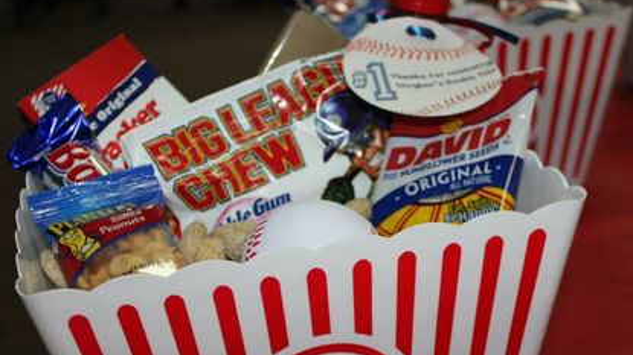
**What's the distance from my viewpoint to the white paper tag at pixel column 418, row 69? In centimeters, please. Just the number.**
59.8

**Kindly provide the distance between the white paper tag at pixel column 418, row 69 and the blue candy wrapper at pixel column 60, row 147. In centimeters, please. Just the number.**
19.8

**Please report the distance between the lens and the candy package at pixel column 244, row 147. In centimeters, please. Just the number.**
62.5

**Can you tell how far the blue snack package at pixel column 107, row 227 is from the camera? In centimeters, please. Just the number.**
56.3

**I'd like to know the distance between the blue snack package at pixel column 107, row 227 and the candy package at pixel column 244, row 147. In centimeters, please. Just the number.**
10.4

